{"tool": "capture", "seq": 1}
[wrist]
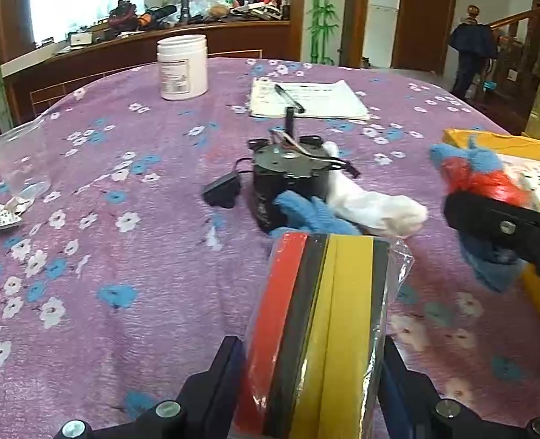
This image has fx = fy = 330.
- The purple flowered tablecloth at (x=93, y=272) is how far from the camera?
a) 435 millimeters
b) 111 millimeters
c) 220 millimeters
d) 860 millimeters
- c)
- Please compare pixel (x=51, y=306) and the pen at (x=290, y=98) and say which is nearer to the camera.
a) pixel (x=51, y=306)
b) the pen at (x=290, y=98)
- a)
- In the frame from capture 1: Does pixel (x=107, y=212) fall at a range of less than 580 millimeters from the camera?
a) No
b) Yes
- b)
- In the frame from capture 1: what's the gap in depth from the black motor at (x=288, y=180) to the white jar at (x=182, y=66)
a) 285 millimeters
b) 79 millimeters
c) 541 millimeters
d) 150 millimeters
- a)
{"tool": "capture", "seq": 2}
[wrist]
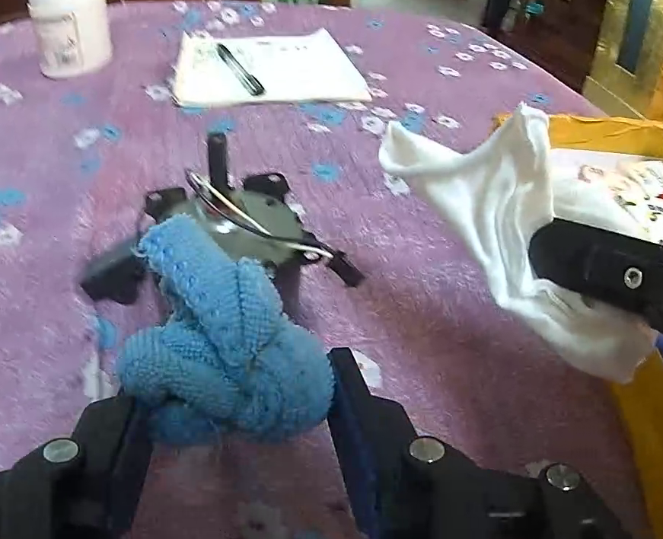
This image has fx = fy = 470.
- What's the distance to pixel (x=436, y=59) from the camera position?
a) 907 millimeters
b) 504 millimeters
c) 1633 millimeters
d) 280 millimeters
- b)
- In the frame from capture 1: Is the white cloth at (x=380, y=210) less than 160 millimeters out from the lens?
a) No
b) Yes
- a)
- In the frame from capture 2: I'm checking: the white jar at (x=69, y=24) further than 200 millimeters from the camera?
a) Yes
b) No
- a)
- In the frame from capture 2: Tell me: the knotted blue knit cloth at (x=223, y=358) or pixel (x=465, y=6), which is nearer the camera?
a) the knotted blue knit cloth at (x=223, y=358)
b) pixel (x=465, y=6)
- a)
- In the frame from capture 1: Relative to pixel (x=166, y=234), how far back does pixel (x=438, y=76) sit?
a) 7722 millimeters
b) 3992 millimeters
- b)
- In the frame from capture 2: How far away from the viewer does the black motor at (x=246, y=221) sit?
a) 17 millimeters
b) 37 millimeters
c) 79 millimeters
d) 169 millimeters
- d)
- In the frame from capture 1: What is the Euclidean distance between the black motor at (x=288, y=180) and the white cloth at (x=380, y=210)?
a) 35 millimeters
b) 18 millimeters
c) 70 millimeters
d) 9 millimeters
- c)
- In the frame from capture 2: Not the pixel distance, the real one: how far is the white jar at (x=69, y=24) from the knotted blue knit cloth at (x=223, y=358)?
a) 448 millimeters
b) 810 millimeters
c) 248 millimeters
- a)
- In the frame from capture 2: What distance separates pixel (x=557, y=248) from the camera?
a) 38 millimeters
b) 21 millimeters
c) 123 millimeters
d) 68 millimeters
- c)
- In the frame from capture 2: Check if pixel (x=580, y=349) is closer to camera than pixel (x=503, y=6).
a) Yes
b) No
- a)
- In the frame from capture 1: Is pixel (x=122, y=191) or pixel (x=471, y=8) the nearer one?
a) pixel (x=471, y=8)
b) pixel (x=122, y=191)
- b)
